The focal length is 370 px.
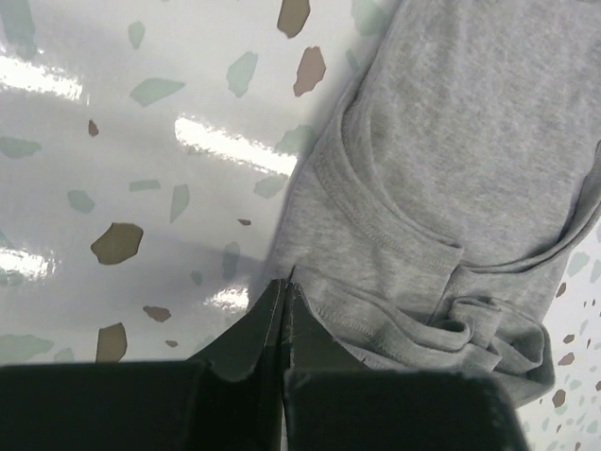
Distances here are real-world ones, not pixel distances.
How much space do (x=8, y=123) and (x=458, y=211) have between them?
20.1 cm

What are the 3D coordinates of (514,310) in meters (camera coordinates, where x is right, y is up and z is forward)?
(0.133, -0.053, 0.224)

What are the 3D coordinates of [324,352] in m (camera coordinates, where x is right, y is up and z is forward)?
(0.005, -0.027, 0.079)

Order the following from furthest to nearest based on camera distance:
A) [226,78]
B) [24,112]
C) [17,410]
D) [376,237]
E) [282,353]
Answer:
[376,237] > [226,78] > [24,112] > [282,353] > [17,410]

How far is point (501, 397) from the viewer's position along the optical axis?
0.104 ft

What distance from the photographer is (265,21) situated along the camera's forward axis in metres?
0.139

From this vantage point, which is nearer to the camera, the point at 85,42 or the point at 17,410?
the point at 17,410

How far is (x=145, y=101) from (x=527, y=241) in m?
0.231

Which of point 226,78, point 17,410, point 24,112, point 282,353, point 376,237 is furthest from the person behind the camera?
point 376,237

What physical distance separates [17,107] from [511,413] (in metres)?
0.148

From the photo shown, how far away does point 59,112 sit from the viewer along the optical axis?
12.1cm

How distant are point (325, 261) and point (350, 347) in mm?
48

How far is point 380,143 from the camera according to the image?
172 mm

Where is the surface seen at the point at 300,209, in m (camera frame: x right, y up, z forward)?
(0.000, 0.007, 0.164)

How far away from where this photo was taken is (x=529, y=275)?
0.223 m

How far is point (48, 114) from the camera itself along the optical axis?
0.395 ft

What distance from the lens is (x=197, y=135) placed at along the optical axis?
140 mm

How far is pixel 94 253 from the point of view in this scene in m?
0.136

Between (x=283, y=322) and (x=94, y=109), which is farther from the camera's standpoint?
(x=94, y=109)

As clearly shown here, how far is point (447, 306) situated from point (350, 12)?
0.162 meters

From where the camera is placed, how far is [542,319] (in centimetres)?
24.8

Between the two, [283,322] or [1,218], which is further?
[1,218]

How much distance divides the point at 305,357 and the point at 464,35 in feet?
0.568
